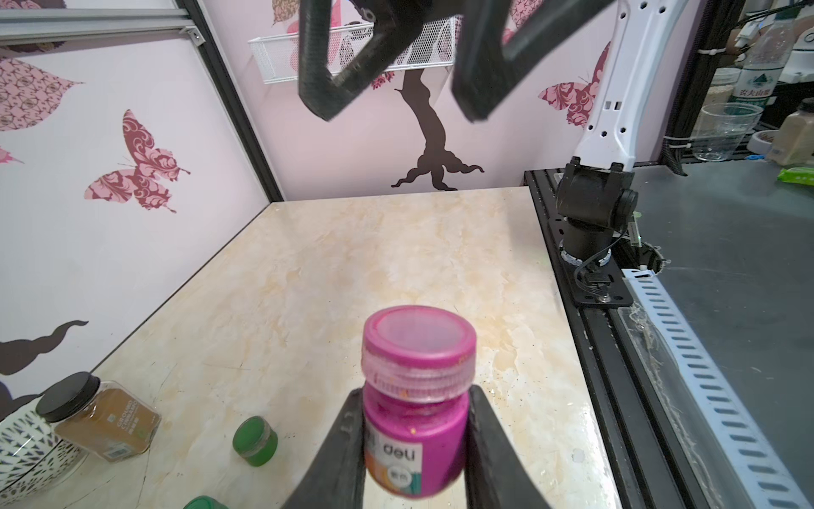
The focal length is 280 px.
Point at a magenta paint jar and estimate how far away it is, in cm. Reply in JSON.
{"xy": [416, 340], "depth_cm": 7.8}
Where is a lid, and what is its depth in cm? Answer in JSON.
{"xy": [83, 386], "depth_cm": 29.1}
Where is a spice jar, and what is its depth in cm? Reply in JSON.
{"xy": [97, 416], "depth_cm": 29.3}
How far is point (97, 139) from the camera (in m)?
0.490
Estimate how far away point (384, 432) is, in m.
0.075
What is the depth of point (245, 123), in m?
0.763
